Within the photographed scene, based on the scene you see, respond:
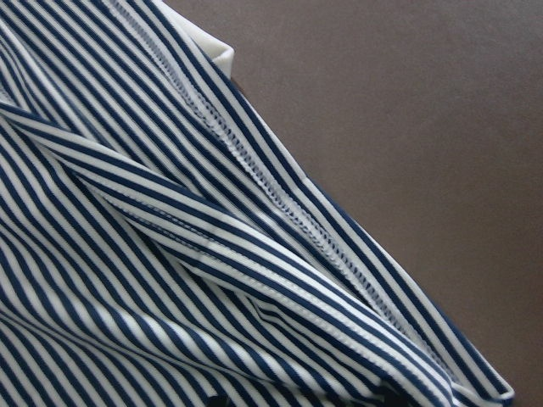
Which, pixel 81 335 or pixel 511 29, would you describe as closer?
pixel 81 335

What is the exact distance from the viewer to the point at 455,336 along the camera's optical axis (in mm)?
154

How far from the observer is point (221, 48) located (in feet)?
0.620

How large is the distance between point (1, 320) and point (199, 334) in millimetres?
88

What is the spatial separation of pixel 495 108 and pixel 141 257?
174mm

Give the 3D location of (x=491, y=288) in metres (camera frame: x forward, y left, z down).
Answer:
(0.162, -0.090, 0.036)

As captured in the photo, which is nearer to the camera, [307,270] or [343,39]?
[307,270]

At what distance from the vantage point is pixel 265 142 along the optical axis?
0.581 feet

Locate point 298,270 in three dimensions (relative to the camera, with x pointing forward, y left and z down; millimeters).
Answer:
(158, -10, 28)

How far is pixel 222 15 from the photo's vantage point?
20.4 centimetres

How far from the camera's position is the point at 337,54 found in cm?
19.4

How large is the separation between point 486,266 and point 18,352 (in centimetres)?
20.0

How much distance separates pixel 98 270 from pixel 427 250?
142mm

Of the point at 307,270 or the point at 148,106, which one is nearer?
the point at 307,270

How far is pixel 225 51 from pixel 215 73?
0.047ft

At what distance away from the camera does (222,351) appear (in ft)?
0.507

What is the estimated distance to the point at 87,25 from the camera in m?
0.197

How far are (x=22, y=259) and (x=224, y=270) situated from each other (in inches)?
3.66

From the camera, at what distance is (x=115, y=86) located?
18.7 centimetres

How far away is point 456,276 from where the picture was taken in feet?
0.537

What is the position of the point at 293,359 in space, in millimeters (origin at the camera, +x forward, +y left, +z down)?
(154, -8, 61)
